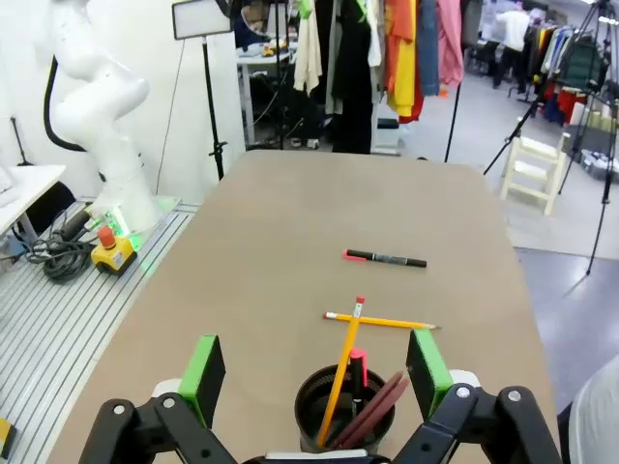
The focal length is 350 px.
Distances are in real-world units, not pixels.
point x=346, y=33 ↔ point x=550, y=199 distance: 6 feet.
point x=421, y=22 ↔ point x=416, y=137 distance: 6 feet.
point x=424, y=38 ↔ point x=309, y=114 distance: 5 feet.
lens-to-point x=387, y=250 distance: 2 feet.
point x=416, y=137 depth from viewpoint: 10 feet.
